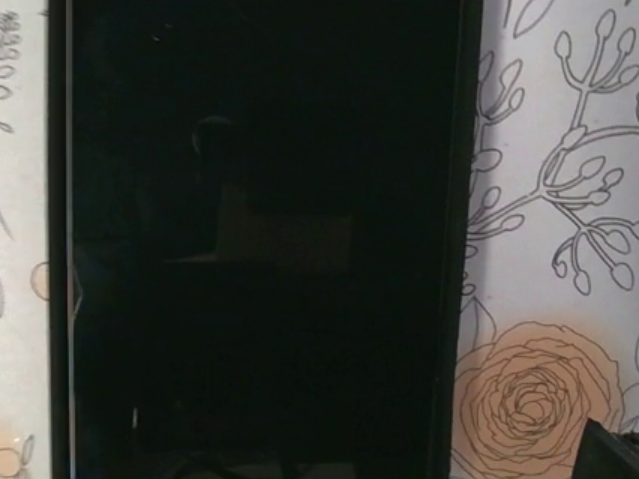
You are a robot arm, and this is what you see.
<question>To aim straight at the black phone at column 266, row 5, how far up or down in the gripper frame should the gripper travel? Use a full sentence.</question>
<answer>In the gripper frame, the black phone at column 266, row 5's up/down displacement from the approach line is 61mm up.</answer>
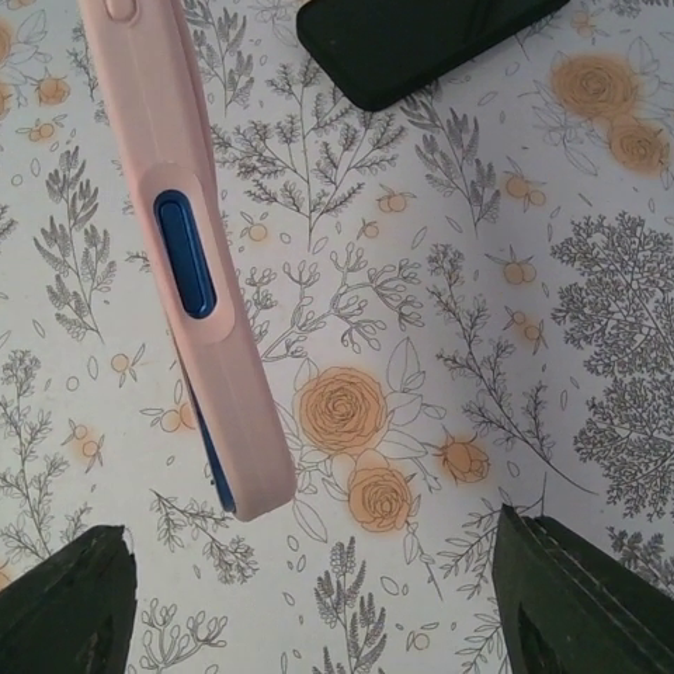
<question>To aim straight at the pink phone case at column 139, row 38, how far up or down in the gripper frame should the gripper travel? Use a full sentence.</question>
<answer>In the gripper frame, the pink phone case at column 139, row 38's up/down displacement from the approach line is 74mm up.</answer>
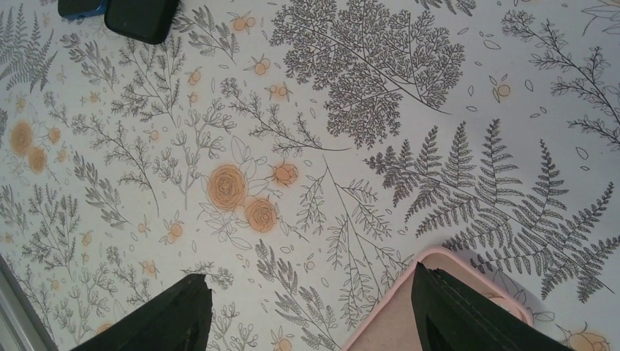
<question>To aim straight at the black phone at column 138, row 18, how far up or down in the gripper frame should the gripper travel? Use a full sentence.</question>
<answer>In the gripper frame, the black phone at column 138, row 18's up/down displacement from the approach line is 82mm up.</answer>
